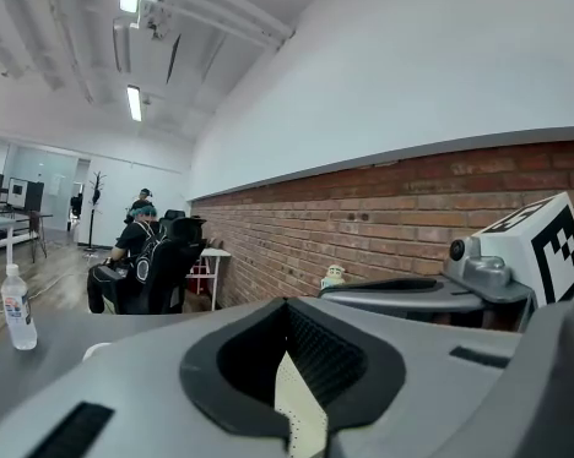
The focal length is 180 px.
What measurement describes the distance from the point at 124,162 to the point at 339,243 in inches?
196.17

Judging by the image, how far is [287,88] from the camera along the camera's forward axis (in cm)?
114.4

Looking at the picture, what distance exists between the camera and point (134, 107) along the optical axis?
2.30 meters

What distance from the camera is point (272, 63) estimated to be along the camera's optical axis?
138.8cm

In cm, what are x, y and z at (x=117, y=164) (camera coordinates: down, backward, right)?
(-139.2, -320.1, -395.0)

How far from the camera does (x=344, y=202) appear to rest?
0.90m

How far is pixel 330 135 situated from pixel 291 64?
3.023 ft

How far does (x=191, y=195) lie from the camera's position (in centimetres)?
362.2

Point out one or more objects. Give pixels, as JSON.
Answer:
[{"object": "box", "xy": [299, 410]}]

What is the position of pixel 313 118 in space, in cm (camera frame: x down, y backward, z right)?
(-61.3, -91.5, 15.1)

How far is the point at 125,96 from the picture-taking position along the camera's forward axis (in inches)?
99.08

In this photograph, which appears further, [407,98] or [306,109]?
[306,109]

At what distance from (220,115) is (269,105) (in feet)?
6.10

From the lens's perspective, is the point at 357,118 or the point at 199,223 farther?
the point at 199,223

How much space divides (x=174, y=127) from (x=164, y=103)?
1.09 meters

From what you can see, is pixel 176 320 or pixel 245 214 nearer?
pixel 176 320

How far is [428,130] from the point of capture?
18.87 inches

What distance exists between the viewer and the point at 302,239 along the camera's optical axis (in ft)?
3.67
